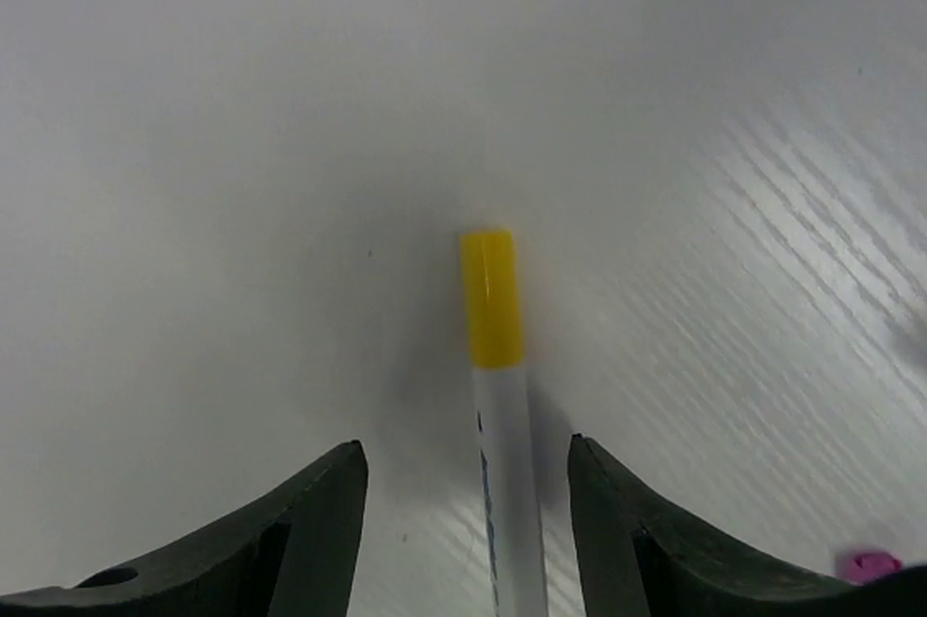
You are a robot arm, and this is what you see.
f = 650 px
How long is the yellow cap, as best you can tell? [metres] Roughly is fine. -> 0.03 metres
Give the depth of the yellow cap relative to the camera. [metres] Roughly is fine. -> 0.15 metres
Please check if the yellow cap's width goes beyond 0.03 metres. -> No
